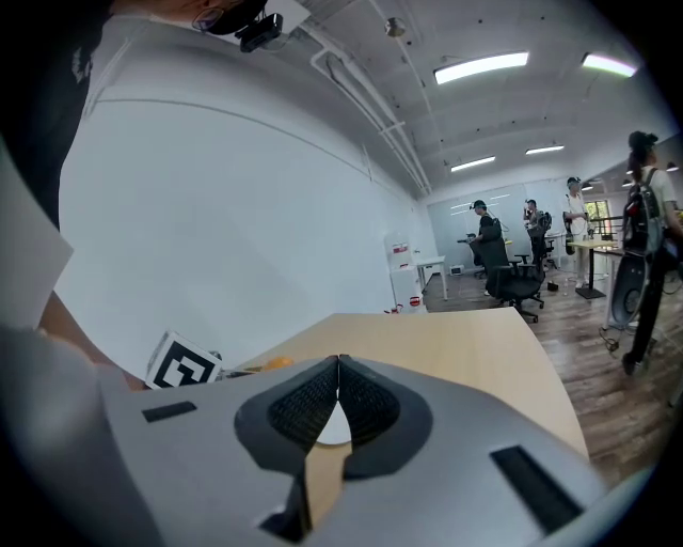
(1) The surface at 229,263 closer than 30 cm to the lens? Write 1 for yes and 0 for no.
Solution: 0
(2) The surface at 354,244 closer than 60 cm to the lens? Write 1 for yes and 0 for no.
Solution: 0
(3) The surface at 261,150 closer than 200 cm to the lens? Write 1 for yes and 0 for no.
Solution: 1
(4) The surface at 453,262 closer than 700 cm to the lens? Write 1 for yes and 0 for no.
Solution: 1
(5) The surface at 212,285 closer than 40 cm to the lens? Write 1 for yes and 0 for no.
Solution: 0
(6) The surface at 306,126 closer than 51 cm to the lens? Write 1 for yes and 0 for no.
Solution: 0
